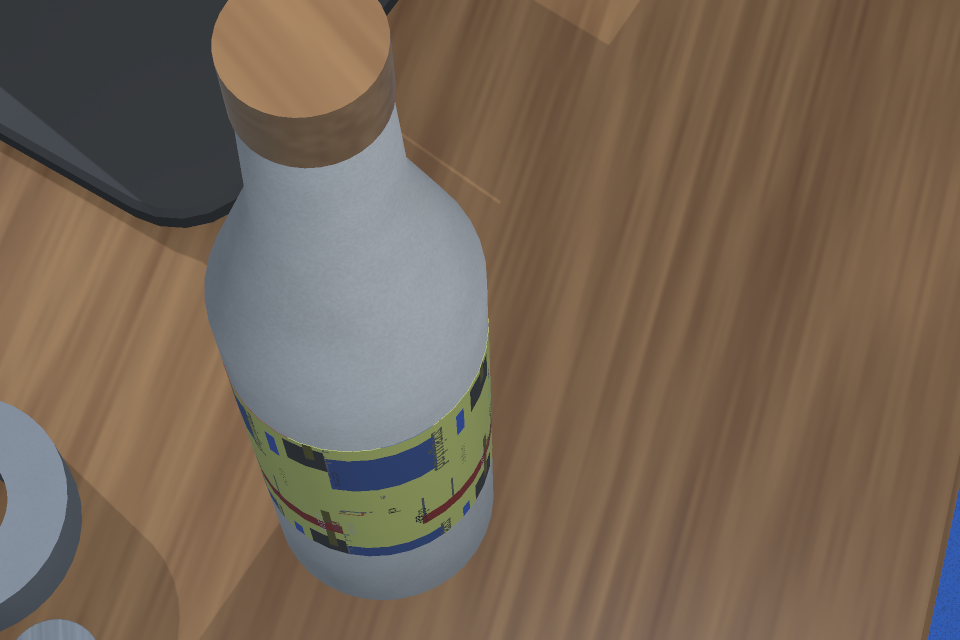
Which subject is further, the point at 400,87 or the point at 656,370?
the point at 400,87

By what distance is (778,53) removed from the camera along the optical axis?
1.923 ft

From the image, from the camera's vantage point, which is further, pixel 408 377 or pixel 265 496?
pixel 265 496

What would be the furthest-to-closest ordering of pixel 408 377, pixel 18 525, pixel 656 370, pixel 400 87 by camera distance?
pixel 400 87, pixel 656 370, pixel 18 525, pixel 408 377

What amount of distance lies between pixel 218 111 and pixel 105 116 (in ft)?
0.111

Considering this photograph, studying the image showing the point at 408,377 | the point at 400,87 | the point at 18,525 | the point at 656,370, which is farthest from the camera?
the point at 400,87

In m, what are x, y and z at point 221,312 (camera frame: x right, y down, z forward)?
(-0.053, -0.002, 0.391)

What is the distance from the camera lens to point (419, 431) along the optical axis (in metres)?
0.412

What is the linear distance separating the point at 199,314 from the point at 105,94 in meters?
0.076

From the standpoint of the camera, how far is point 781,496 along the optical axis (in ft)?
1.728

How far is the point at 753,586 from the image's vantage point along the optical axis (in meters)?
0.516

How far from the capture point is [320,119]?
1.029 ft

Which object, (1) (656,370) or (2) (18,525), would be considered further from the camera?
(1) (656,370)

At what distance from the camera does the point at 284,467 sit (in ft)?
1.431

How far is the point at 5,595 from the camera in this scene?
49.9 cm

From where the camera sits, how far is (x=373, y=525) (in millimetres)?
458

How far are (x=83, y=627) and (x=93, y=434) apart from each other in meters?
0.056

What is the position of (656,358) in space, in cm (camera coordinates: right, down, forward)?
(5.1, 1.1, 54.5)

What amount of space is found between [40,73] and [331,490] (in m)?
0.205

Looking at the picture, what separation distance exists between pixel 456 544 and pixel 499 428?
0.049 m

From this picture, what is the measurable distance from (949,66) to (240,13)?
1.056ft

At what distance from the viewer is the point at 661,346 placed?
1.792 feet

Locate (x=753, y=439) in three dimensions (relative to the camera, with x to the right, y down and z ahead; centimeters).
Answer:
(7.7, 3.4, 53.4)
